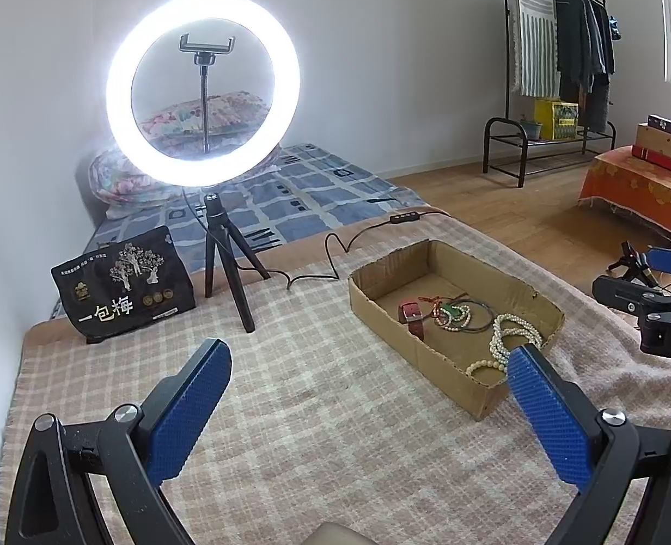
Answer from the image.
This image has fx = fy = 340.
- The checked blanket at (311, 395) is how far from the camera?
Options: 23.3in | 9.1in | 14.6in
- 14.6in
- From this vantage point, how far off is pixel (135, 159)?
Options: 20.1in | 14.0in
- 14.0in
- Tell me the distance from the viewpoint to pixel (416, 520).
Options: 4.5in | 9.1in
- 9.1in
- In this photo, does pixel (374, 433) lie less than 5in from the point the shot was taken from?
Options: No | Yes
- No
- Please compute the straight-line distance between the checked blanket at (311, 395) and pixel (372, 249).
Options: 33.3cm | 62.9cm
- 33.3cm
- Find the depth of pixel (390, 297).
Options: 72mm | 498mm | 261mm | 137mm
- 498mm
